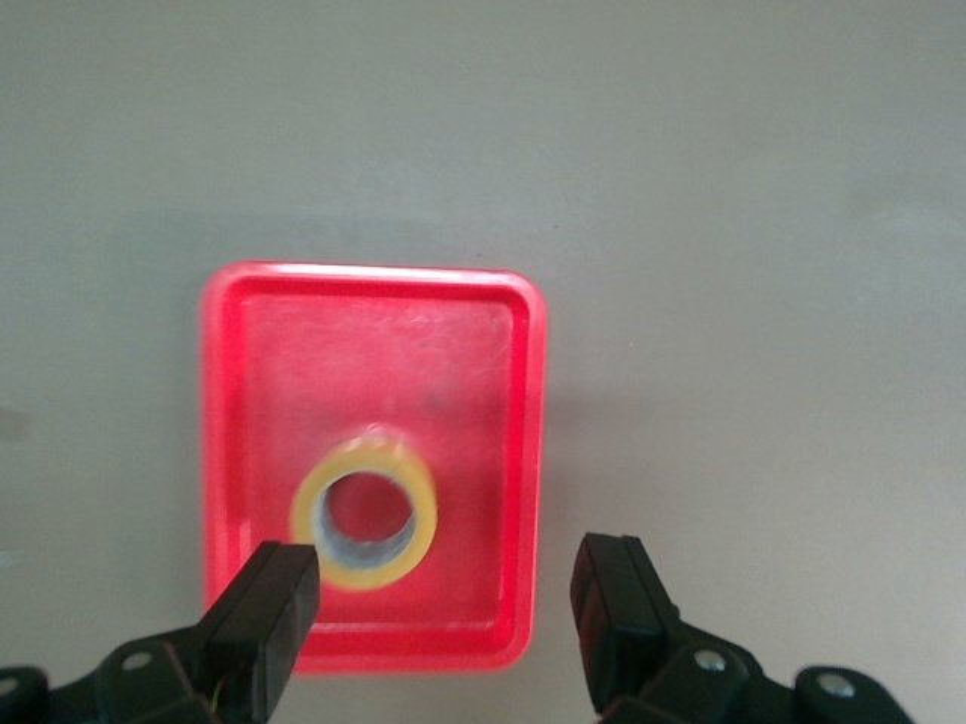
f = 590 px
Q: At which pixel can you see the tape, and how far away, in cm?
A: column 429, row 521, 46.3 cm
Q: Find the tray and give the pixel.
A: column 243, row 379
